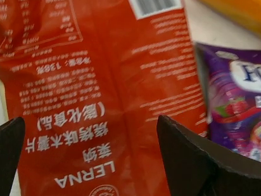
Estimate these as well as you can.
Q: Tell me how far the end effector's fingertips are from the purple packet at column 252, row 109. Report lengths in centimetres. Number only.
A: 15.9
